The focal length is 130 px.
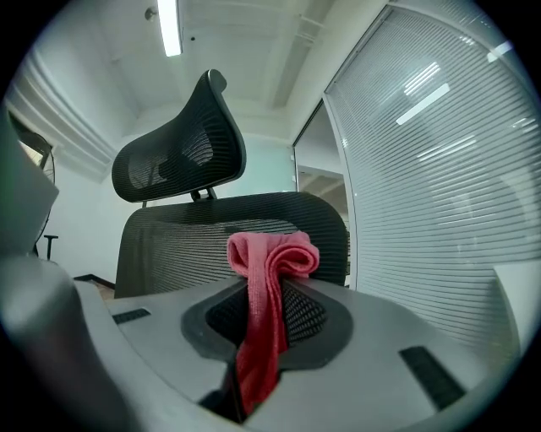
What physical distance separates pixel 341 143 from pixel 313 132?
0.768 metres

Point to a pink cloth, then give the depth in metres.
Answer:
(270, 253), 0.097 metres

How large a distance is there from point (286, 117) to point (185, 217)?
2637 millimetres

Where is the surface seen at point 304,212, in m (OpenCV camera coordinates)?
(0.040, -0.001, 0.156)

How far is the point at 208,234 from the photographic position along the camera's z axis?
20.9cm

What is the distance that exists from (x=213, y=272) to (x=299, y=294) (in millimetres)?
162

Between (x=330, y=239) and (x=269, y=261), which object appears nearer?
(x=269, y=261)

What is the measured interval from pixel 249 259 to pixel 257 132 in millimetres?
2229

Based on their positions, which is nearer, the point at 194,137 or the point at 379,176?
the point at 194,137

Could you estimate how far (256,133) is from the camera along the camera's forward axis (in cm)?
183.9

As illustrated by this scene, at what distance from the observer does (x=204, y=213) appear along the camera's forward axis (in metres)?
0.224

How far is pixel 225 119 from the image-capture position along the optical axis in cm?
9.0

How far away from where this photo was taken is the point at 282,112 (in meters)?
2.134

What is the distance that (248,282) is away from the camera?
0.089 metres

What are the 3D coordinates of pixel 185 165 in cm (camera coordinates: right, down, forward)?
(-13.5, -7.4, 17.0)

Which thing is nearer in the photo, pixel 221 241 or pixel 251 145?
pixel 221 241

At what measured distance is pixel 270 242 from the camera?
0.337ft

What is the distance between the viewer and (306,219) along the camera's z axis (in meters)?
0.153
